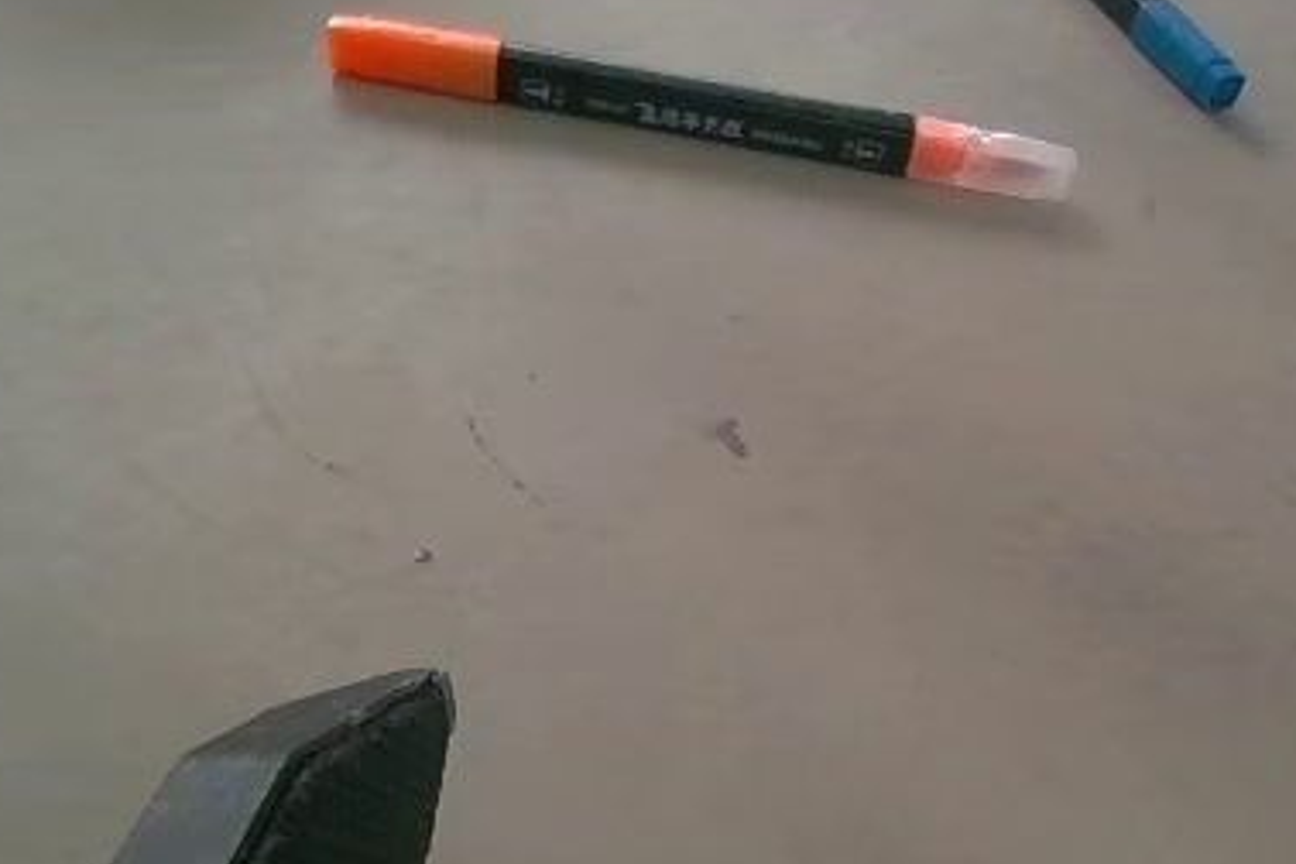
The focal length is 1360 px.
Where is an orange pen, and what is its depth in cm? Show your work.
Location: (372, 49)
Opposite edges: (331, 39), (1073, 175)
Size in the image = sqrt((1073 - 331)^2 + (175 - 39)^2) = 754 px
Real size ≈ 13.2 cm
Distance = focal length * real size / size in the image = 1360 * 13.2 / 754 = 23.8 cm
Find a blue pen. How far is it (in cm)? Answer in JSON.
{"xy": [1164, 32], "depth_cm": 28.4}
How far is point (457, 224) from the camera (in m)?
0.212
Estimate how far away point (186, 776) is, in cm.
7.4
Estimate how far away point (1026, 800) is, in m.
0.165
